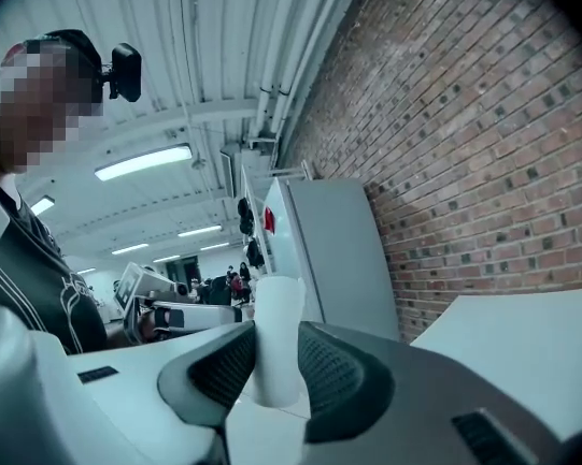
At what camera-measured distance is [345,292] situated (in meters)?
0.813

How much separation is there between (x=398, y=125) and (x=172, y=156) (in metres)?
2.098

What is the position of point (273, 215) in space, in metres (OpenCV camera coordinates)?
(-0.105, -0.107, 0.989)

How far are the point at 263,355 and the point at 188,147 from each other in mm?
2072

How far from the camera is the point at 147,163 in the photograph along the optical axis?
1382 mm

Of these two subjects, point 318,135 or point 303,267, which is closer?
point 303,267

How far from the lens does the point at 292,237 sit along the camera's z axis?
0.807 m

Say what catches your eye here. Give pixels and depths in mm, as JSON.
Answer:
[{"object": "cylinder", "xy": [279, 330], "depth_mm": 97}]

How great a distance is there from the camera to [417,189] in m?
0.750

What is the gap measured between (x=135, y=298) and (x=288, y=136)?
2301 mm

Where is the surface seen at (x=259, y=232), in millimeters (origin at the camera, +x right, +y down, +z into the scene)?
(-256, -1, 1313)

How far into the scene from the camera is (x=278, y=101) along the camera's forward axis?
53.67 inches

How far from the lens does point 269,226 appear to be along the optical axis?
1033 millimetres

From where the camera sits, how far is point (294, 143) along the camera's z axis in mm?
1924

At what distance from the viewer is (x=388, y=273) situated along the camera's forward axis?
0.939 metres

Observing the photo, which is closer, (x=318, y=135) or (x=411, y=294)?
(x=411, y=294)

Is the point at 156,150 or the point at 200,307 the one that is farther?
the point at 156,150

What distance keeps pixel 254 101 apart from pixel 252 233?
1.599 meters
